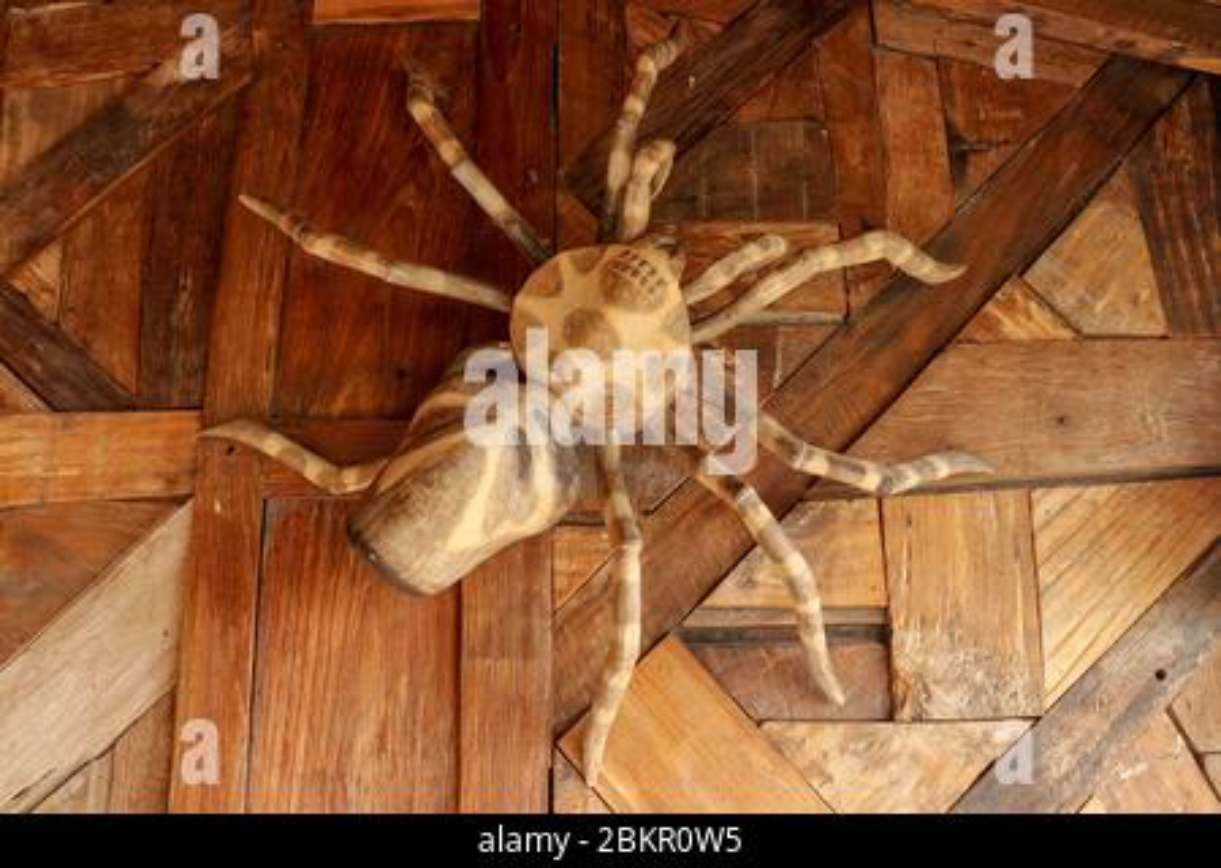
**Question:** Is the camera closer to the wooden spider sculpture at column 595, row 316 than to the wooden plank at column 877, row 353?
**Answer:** Yes.

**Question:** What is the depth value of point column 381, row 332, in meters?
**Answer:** 1.142 m.

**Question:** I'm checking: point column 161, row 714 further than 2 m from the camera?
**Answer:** No.

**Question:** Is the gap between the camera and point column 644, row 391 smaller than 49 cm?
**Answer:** No.

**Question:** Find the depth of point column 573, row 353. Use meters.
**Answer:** 0.997 m.

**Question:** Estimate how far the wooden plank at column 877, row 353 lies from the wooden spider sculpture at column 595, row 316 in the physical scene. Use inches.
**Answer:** 9.4 in.

